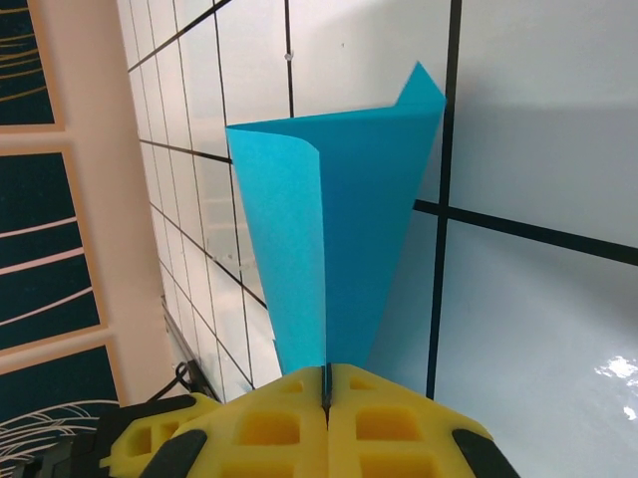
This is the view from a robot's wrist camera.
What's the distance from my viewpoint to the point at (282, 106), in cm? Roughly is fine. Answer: roughly 21 cm
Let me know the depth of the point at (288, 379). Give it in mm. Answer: roughly 81 mm
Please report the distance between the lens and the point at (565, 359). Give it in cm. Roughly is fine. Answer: roughly 10 cm
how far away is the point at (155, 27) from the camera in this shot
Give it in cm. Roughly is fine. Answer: roughly 40 cm
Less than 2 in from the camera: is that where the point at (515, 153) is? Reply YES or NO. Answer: NO
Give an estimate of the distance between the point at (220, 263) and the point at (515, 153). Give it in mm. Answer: roughly 299 mm
